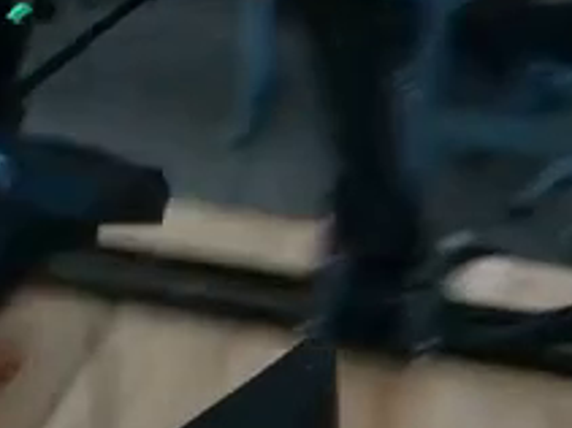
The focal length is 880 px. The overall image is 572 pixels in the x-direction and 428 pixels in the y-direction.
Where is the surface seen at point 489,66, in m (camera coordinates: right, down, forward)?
(0.659, -0.477, 2.781)

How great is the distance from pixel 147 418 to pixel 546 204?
230.6cm

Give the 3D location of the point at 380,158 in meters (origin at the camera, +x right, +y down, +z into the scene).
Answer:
(0.075, -0.043, 0.678)

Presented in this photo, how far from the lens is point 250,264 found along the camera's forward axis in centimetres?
89.4

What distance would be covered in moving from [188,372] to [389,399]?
0.17 meters

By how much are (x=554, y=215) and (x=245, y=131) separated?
108.3cm

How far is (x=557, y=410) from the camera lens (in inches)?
29.58

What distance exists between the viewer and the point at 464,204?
278.1cm

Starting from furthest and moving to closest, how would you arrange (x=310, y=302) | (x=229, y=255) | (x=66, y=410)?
(x=229, y=255), (x=310, y=302), (x=66, y=410)

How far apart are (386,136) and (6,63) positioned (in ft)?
1.27

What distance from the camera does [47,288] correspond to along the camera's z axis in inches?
34.15

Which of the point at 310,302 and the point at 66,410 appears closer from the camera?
the point at 66,410

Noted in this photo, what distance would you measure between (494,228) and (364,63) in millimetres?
2147

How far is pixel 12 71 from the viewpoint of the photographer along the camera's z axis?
318 mm

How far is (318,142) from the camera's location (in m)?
3.12

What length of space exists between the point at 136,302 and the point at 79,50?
9.772 feet

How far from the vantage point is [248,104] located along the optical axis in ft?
10.46

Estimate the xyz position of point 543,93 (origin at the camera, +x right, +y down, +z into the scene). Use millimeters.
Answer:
(801, -376, 2649)

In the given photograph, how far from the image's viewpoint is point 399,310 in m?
0.80

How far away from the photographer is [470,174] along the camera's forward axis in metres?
2.98

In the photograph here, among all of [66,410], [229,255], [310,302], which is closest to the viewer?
[66,410]
